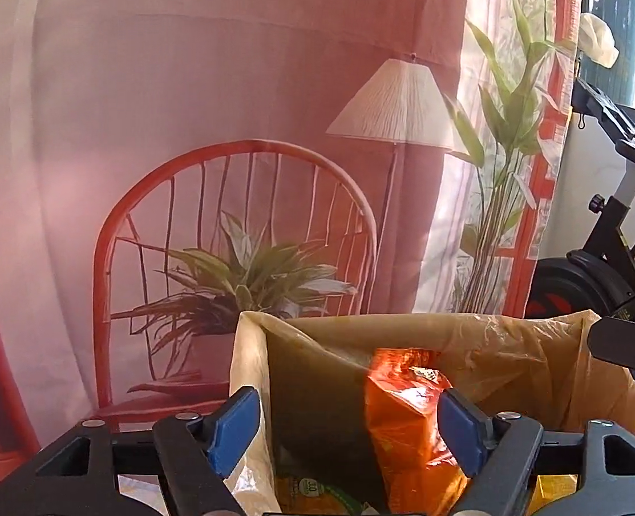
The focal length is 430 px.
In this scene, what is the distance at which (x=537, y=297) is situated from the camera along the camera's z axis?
3.797 feet

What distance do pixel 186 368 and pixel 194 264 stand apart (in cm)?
15.1

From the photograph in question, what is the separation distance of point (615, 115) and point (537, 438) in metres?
1.17

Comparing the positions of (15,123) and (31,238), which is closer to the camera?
(15,123)

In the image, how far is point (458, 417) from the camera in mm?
108

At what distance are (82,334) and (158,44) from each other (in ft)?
1.11

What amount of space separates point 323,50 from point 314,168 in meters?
0.15

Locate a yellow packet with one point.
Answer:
(554, 488)

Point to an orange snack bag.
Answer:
(409, 423)

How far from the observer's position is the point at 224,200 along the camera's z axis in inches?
19.40

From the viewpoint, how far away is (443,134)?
0.63 m

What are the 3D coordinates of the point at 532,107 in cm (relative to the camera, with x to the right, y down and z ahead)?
(40.9, -30.3, 71.9)

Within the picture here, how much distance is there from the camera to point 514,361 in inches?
12.50

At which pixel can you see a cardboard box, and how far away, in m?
(526, 349), 0.317 m

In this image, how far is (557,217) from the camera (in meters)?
1.35

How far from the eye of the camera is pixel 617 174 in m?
1.11

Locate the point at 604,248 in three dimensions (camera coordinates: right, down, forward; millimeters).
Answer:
(774, -43, 971)

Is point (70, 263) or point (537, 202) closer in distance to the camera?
point (70, 263)

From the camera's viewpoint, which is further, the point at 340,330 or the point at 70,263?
the point at 70,263

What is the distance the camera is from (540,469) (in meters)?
0.08
